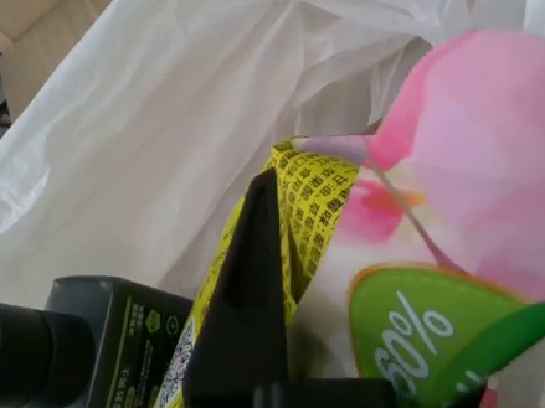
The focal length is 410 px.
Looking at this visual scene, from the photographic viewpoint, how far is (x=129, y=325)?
14.4cm

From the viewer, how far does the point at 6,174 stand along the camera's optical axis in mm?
185

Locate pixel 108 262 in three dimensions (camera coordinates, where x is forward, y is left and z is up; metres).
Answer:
(0.221, 0.091, -0.032)

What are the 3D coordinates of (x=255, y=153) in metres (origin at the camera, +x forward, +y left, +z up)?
(0.229, 0.010, 0.029)

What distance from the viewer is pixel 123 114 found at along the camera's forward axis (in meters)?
0.195

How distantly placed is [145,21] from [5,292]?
155mm

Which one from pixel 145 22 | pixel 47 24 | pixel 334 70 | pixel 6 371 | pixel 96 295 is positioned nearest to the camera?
pixel 6 371

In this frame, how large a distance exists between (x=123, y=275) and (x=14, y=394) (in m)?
0.115

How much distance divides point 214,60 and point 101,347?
0.143 metres

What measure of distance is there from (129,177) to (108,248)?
0.137 feet

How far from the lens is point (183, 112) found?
0.684 ft

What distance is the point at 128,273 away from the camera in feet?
0.736

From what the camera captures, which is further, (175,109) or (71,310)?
(175,109)

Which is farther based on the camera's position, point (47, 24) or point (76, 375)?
point (47, 24)

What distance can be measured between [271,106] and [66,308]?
0.474 feet

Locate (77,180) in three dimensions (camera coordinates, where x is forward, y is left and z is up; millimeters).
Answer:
(198, 97, 12)

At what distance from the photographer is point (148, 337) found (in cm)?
15.1

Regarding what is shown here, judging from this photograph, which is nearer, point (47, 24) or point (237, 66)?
point (237, 66)

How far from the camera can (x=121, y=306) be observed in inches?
5.56

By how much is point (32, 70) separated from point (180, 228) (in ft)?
1.038

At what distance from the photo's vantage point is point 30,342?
11.3 centimetres

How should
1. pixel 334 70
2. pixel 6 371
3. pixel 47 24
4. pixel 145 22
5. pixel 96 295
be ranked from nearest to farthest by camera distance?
1. pixel 6 371
2. pixel 96 295
3. pixel 145 22
4. pixel 334 70
5. pixel 47 24

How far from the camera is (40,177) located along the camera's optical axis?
0.622ft
